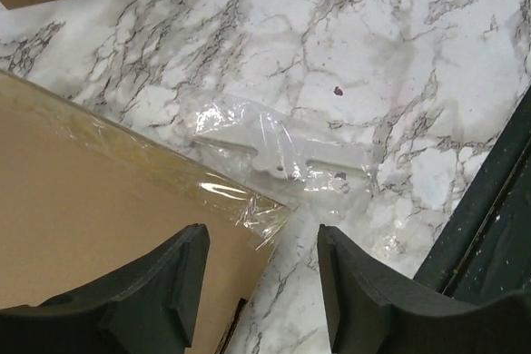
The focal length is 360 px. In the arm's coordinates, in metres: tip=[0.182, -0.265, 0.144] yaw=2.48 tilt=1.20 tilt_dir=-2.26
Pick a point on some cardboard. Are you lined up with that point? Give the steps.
Cardboard: at (84, 194)
Going straight down, the gripper lands at: (260, 257)
Gap right in the image: about -0.109 m
Gap up in the image: about 0.037 m
Image right, in the arm's axes = (cos(yaw), sin(yaw)) = (cos(2.48), sin(2.48)) = (-0.789, 0.614)
Image up, in the arm's axes = (-sin(yaw), cos(yaw)) = (-0.614, -0.789)
Move = gap right * image right + gap up * image up = -0.109 * (-0.789, 0.614) + 0.037 * (-0.614, -0.789) = (0.063, -0.096) m
New position = tip + move = (0.182, -0.265) + (0.063, -0.096) = (0.245, -0.361) m
Length of the move = sqrt(0.063^2 + (-0.096)^2) = 0.115 m
Lined up (within 0.02 m)? 0.115 >= 0.02, so no
